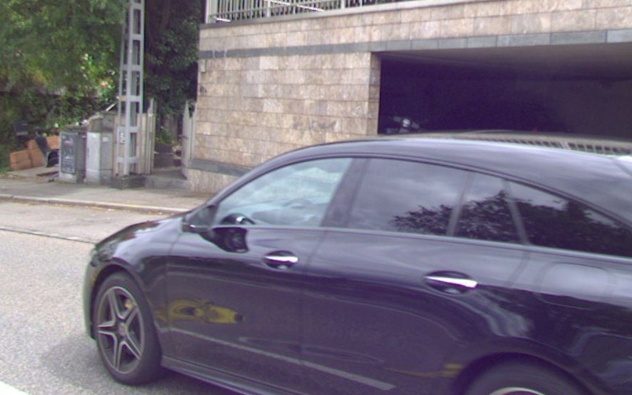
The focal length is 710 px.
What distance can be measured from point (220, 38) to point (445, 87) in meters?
7.77

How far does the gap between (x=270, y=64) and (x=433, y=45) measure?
3.98 m

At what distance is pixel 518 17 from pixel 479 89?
10.2 m

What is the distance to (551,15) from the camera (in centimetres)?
831

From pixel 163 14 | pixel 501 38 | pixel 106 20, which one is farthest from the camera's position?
pixel 163 14

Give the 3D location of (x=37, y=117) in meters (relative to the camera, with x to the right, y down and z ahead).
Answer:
(-8.20, -2.36, 21.94)

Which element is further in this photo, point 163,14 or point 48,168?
point 48,168

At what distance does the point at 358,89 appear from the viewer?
11.1m

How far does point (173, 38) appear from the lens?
1690 centimetres

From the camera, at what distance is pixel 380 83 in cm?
1101

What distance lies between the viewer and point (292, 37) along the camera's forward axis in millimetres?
12396

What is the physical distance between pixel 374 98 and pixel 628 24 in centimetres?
429

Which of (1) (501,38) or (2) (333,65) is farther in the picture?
(2) (333,65)

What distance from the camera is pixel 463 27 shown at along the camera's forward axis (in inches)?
369

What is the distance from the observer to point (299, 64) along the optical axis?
40.2ft

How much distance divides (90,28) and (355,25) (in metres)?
6.55

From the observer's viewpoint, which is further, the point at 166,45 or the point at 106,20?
the point at 166,45

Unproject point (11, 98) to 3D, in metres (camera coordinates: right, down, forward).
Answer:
(-8.80, -2.85, 21.51)

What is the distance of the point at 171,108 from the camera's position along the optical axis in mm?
17903

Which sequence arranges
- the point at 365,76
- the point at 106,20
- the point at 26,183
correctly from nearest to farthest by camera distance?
the point at 365,76 → the point at 106,20 → the point at 26,183

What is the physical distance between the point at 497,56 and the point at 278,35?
398 cm

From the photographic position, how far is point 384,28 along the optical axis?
10.6 m

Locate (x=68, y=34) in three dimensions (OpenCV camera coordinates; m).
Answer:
(-5.24, -3.39, 15.48)
